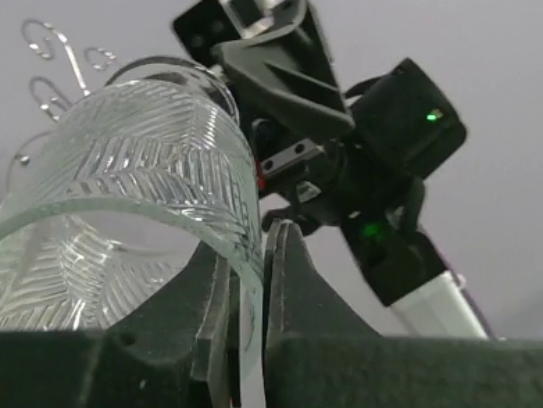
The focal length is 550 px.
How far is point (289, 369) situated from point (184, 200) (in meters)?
0.092

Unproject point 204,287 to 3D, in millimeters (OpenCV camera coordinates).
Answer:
(-12, 15, 97)

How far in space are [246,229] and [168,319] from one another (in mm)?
45

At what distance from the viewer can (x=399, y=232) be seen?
39.0cm

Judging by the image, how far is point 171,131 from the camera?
14.8cm

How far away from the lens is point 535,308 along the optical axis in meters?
0.825

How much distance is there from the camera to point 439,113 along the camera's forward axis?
350mm

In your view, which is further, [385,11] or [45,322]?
[385,11]

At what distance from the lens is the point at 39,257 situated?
159 millimetres

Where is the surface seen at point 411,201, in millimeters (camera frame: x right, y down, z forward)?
(100, -2, 385)

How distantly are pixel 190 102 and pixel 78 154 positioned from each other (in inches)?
1.60

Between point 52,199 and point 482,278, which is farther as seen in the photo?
point 482,278

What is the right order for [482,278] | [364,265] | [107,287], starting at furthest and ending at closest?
[482,278] > [364,265] > [107,287]

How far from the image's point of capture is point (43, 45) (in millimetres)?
780

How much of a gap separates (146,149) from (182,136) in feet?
0.041

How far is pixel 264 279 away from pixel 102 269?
0.078 m

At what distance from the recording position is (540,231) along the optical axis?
2.569 ft

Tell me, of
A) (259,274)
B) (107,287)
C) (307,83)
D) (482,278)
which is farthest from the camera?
(482,278)

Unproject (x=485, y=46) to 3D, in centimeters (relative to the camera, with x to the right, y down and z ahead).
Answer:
(28.7, -21.1, 70.9)

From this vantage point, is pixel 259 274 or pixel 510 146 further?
pixel 510 146

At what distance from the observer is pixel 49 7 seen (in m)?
0.762

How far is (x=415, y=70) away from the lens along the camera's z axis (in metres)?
0.351
